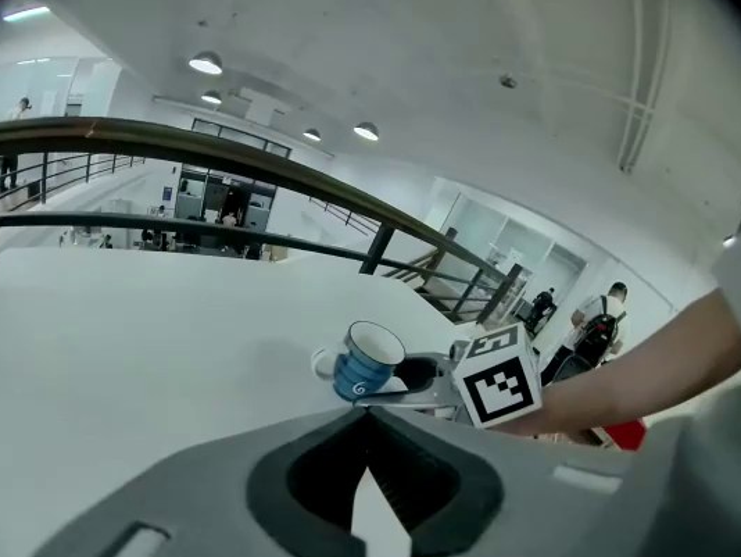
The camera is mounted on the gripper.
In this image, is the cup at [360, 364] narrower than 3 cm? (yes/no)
no

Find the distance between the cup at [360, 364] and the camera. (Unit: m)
~0.236 m

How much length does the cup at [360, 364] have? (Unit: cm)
~10.1 cm

